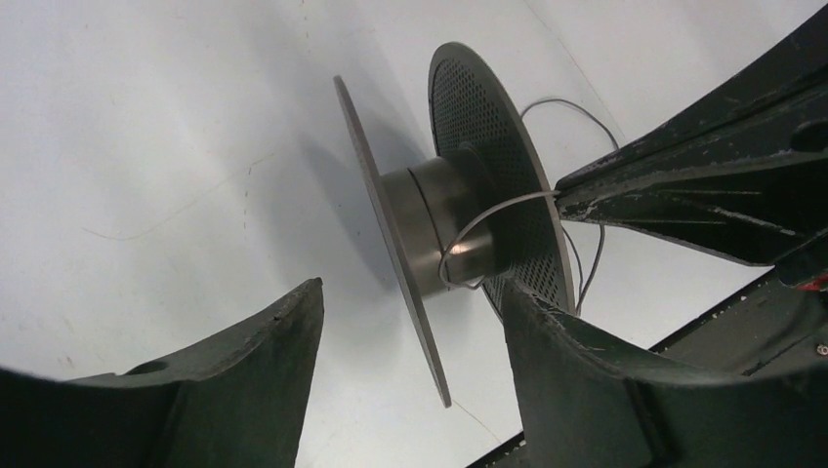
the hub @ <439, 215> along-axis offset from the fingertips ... 2.5 inches
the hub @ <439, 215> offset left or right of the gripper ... 0.5 inches right
